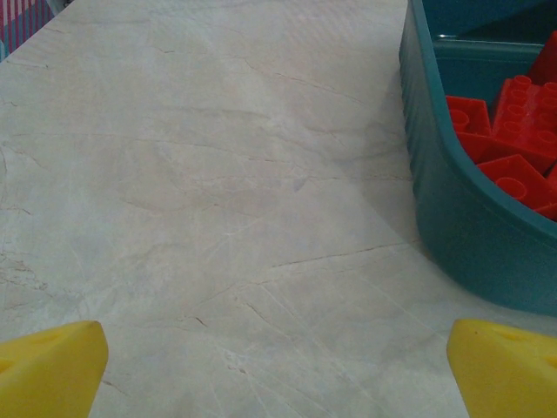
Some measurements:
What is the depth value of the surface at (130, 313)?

Approximately 5.8 inches

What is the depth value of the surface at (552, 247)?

Approximately 3.7 inches

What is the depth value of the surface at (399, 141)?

Approximately 8.2 inches

